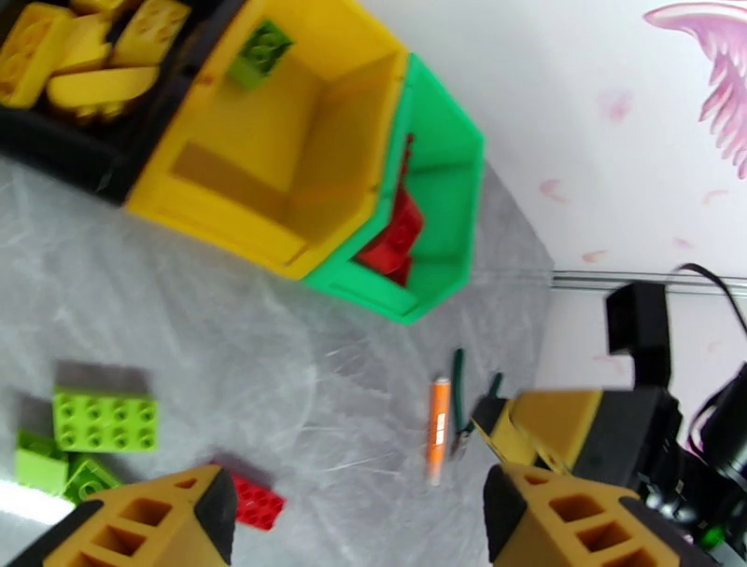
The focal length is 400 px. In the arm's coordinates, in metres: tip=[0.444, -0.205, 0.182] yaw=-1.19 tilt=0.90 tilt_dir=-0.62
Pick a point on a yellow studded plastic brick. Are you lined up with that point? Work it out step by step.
Yellow studded plastic brick: pixel (146, 40)
Where the gripper would land if it went straight down: (154, 363)
Offset right in the image ≈ -0.029 m
Offset up in the image ≈ 0.189 m
Image right, in the arm's axes = (cos(yaw), sin(yaw)) = (cos(-1.19), sin(-1.19)) = (0.372, -0.928)
Image up, in the arm's axes = (-sin(yaw), cos(yaw)) = (0.928, 0.372)
Move = offset right * image right + offset up * image up = -0.029 * (0.372, -0.928) + 0.189 * (0.928, 0.372) = (0.165, 0.097) m
New position = tip + move = (0.444, -0.205) + (0.165, 0.097) = (0.609, -0.108) m
Distance to move = sqrt(0.165^2 + 0.097^2) = 0.191 m
Lined up (within 0.02 m)? 0.191 >= 0.02, so no
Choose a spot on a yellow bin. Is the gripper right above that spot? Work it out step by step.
Yellow bin: pixel (268, 172)
Where the gripper would land if it went straight down: (154, 363)
Offset right in the image ≈ 0.080 m
Offset up in the image ≈ 0.122 m
Image right, in the arm's axes = (cos(yaw), sin(yaw)) = (cos(-1.19), sin(-1.19)) = (0.372, -0.928)
Image up, in the arm's axes = (-sin(yaw), cos(yaw)) = (0.928, 0.372)
Move = offset right * image right + offset up * image up = 0.080 * (0.372, -0.928) + 0.122 * (0.928, 0.372) = (0.143, -0.029) m
New position = tip + move = (0.444, -0.205) + (0.143, -0.029) = (0.587, -0.234) m
Distance to move = sqrt(0.143^2 + (-0.029)^2) = 0.146 m
Lined up (within 0.02 m)? 0.146 >= 0.02, so no
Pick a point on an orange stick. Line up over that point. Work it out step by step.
Orange stick: pixel (442, 384)
Where the gripper would land if it went straight down: (154, 363)
Offset right in the image ≈ 0.291 m
Offset up in the image ≈ -0.066 m
Image right, in the arm's axes = (cos(yaw), sin(yaw)) = (cos(-1.19), sin(-1.19)) = (0.372, -0.928)
Image up, in the arm's axes = (-sin(yaw), cos(yaw)) = (0.928, 0.372)
Move = offset right * image right + offset up * image up = 0.291 * (0.372, -0.928) + (-0.066) * (0.928, 0.372) = (0.047, -0.295) m
New position = tip + move = (0.444, -0.205) + (0.047, -0.295) = (0.491, -0.500) m
Distance to move = sqrt(0.047^2 + (-0.295)^2) = 0.299 m
Already lined up (within 0.02 m)? 0.299 >= 0.02, so no
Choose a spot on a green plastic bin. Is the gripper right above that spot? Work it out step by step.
Green plastic bin: pixel (444, 172)
Where the gripper would land if it went straight down: (154, 363)
Offset right in the image ≈ 0.238 m
Offset up in the image ≈ 0.146 m
Image right, in the arm's axes = (cos(yaw), sin(yaw)) = (cos(-1.19), sin(-1.19)) = (0.372, -0.928)
Image up, in the arm's axes = (-sin(yaw), cos(yaw)) = (0.928, 0.372)
Move = offset right * image right + offset up * image up = 0.238 * (0.372, -0.928) + 0.146 * (0.928, 0.372) = (0.224, -0.167) m
New position = tip + move = (0.444, -0.205) + (0.224, -0.167) = (0.668, -0.372) m
Distance to move = sqrt(0.224^2 + (-0.167)^2) = 0.279 m
Lined up (within 0.02 m)? 0.279 >= 0.02, so no
